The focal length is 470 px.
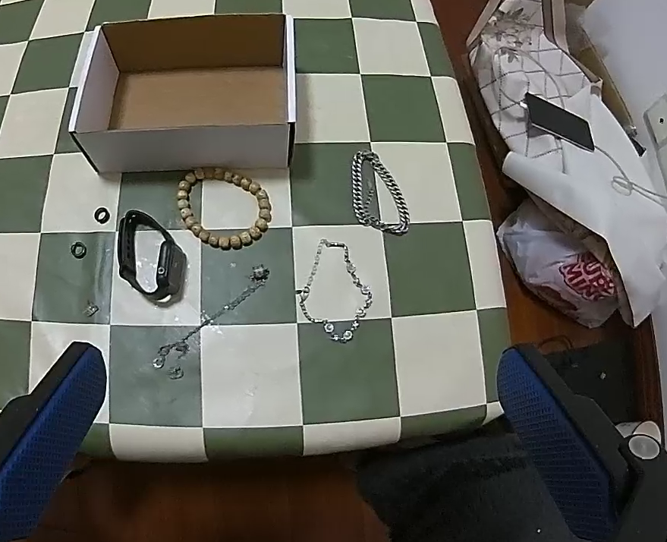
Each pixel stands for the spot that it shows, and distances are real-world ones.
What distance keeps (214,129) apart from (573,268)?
649mm

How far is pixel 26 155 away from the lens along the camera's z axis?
373 millimetres

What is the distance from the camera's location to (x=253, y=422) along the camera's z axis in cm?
34.3

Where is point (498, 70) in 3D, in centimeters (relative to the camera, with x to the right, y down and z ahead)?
(30.9, -35.7, 76.2)

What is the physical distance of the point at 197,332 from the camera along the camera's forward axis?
355 mm

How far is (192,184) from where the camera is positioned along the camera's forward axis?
0.384 meters

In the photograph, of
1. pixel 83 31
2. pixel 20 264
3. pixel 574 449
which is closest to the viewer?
pixel 574 449

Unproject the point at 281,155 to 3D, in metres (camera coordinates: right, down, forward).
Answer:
(-0.042, -0.094, 0.374)

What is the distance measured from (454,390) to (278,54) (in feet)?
1.116

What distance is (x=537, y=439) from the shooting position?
9.4cm

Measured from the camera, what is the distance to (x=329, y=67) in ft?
1.430

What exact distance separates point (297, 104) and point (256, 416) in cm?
28.0

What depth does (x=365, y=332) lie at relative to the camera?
0.372 metres

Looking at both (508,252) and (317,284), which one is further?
(508,252)

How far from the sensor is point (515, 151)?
765 mm

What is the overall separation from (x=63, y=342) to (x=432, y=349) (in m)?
0.302

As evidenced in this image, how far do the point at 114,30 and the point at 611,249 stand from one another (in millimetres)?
710

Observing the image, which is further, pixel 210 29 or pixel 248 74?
pixel 248 74

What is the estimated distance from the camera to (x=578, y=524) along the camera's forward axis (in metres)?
0.073

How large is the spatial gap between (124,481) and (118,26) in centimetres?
70.2

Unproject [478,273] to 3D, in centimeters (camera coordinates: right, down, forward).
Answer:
(12.7, 0.4, 39.8)

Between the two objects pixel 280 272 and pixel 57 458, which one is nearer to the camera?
pixel 57 458

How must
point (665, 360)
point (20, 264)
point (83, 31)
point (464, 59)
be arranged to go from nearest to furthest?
point (20, 264), point (83, 31), point (665, 360), point (464, 59)
